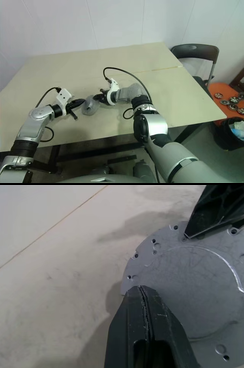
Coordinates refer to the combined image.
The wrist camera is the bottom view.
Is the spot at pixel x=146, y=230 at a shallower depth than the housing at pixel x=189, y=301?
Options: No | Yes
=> No
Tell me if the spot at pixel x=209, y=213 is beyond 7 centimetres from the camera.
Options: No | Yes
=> Yes
